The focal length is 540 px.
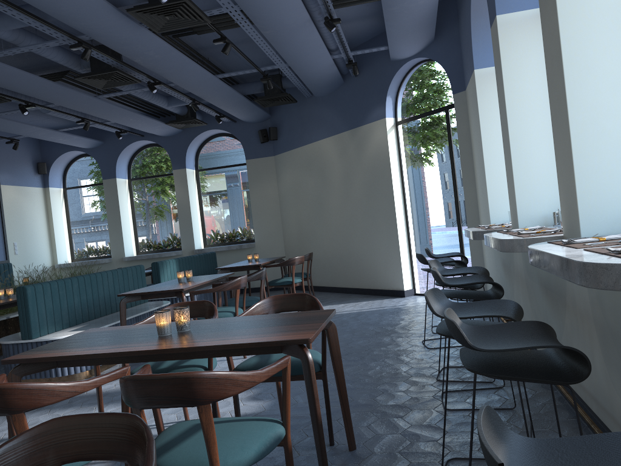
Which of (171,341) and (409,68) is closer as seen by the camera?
(171,341)

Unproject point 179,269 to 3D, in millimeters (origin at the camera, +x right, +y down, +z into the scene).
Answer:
(-1973, 545, 8121)

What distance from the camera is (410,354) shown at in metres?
4.67

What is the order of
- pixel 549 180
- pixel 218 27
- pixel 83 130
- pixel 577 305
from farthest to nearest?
pixel 83 130, pixel 218 27, pixel 549 180, pixel 577 305

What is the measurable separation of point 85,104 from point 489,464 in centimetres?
841

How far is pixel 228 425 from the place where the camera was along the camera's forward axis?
2.04 meters

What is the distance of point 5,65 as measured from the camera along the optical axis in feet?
20.6

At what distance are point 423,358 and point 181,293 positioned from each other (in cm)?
230

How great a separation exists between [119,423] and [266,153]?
9652 millimetres

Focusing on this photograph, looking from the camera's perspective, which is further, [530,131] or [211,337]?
[530,131]

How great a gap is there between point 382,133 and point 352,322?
3.08m

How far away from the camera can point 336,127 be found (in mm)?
8974

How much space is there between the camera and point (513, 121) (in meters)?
4.21

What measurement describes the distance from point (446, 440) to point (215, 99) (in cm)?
692

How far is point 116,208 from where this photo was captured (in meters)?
11.4

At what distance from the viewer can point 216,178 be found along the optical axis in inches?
452

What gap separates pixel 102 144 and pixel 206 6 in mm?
6105

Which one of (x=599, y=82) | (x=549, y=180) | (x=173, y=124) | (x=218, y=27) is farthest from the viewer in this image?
(x=173, y=124)

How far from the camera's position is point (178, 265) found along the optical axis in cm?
809

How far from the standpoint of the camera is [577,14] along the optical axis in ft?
8.58

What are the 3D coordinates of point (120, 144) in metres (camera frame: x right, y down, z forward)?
(-4.01, -1.86, 11.36)

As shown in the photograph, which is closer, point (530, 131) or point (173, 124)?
point (530, 131)

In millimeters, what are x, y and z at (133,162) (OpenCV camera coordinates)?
(-3910, -1557, 11853)
